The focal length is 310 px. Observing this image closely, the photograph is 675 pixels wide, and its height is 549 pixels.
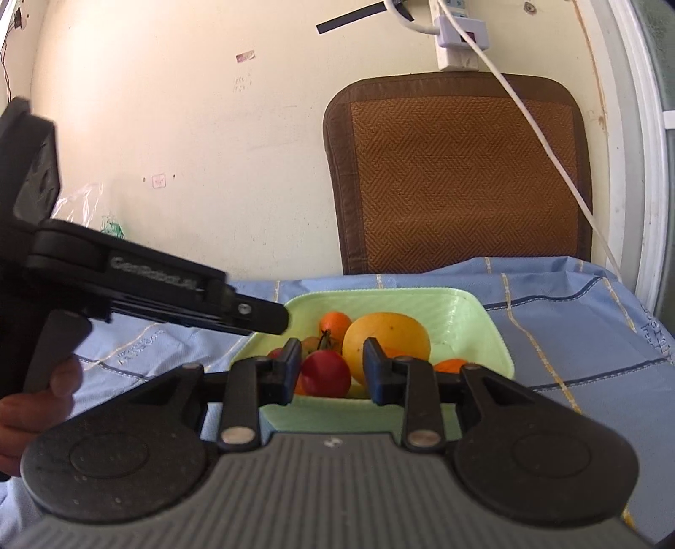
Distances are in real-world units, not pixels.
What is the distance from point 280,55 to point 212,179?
222 mm

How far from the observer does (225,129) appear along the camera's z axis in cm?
43.6

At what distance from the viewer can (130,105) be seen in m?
0.454

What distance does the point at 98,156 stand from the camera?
50.2cm

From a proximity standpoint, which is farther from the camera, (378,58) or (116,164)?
(116,164)

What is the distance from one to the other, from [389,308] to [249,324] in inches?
6.81

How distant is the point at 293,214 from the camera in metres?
0.454

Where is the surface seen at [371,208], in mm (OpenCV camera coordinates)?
(54, -81, 406)

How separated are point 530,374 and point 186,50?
64.8 cm

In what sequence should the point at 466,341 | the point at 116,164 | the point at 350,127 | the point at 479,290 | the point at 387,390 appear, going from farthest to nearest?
1. the point at 116,164
2. the point at 350,127
3. the point at 479,290
4. the point at 466,341
5. the point at 387,390

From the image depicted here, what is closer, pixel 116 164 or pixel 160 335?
pixel 160 335

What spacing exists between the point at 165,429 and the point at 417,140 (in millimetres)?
395

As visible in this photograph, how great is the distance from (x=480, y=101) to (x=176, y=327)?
0.495 m

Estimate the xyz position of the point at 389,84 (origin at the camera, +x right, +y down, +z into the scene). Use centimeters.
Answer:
(7.6, -23.6, 34.5)

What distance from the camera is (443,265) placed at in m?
0.408

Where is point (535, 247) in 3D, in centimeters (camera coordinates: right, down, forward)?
(28.7, -3.2, 37.3)

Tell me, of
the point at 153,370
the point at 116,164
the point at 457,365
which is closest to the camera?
the point at 457,365

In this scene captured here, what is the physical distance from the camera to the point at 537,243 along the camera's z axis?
37.1cm

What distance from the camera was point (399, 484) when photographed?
43 millimetres

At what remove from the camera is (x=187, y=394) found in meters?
0.071

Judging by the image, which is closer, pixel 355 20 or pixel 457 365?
pixel 457 365

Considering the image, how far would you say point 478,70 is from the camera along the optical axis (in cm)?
31.6

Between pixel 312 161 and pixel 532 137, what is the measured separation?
30.8 centimetres
